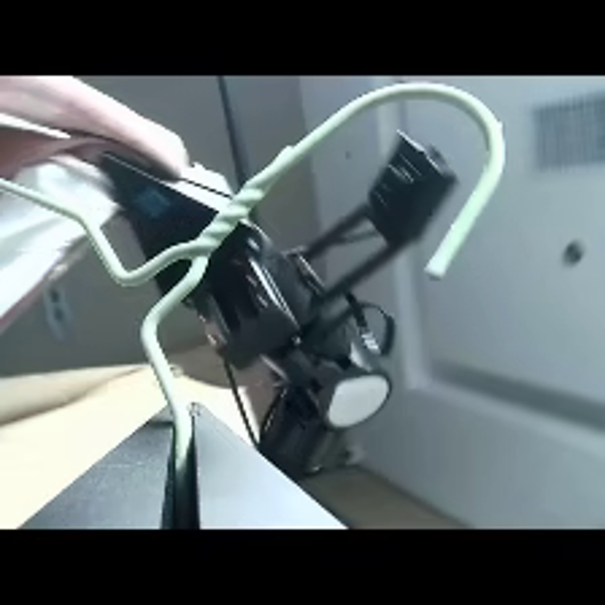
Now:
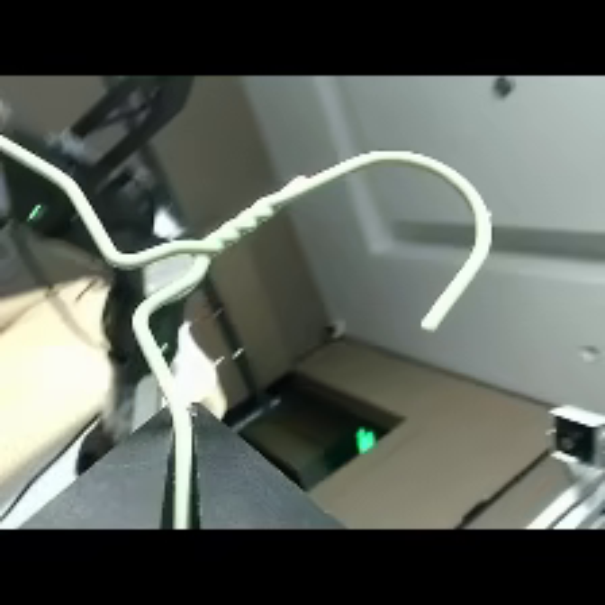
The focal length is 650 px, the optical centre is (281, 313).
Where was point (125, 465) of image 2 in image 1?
on the gripper
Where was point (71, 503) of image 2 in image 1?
on the gripper
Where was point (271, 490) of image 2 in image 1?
on the gripper
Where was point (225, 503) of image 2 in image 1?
on the gripper
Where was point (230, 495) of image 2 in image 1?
on the gripper
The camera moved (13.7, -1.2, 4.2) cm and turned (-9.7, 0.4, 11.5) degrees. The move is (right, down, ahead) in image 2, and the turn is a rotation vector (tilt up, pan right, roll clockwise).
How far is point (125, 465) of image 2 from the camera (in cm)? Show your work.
Same point in image 1: it moves with the camera, so can't triangulate
Estimated depth ≈ 12.1 cm
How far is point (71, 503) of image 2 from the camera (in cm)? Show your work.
Same point in image 1: it moves with the camera, so can't triangulate
Estimated depth ≈ 10.5 cm
